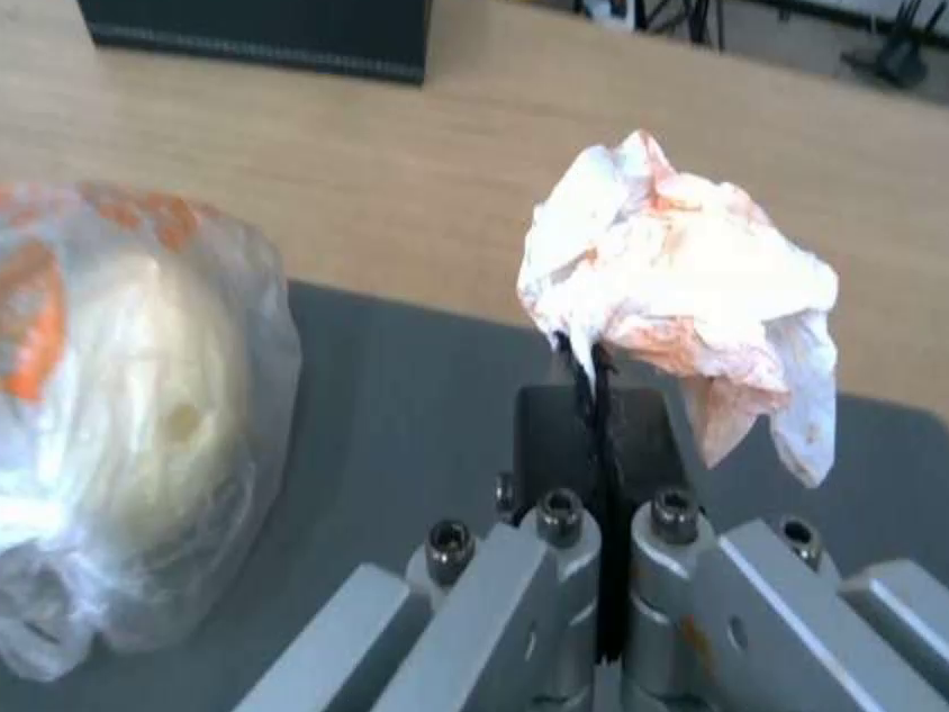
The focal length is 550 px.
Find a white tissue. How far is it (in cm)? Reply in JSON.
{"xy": [657, 262], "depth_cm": 12.1}
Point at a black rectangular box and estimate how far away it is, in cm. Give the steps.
Position in the image: (358, 20)
Opposite edges: (87, 24), (427, 24)
Span in the image = 427 - 87 = 340 px
Physical span: about 19.8 cm
Distance = focal length * physical span / span in the image = 550 * 19.8 / 340 = 32.0 cm
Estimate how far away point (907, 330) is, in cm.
32.5
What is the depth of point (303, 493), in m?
0.212
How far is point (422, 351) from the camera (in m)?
0.255
